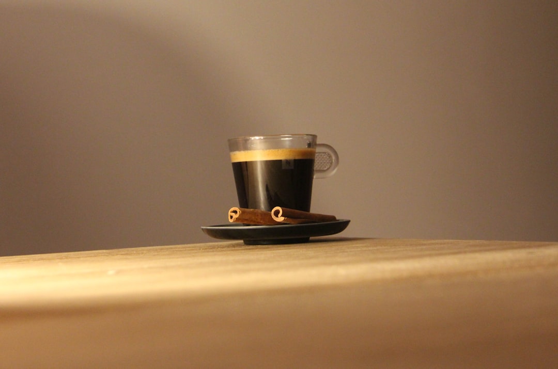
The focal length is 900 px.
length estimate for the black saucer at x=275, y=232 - 112 mm
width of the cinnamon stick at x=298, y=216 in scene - 11 mm
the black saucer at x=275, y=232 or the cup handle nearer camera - the black saucer
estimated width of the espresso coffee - 69 mm
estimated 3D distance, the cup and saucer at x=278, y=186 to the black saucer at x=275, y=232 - 87 mm
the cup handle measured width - 23 mm
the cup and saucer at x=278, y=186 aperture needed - 118 mm
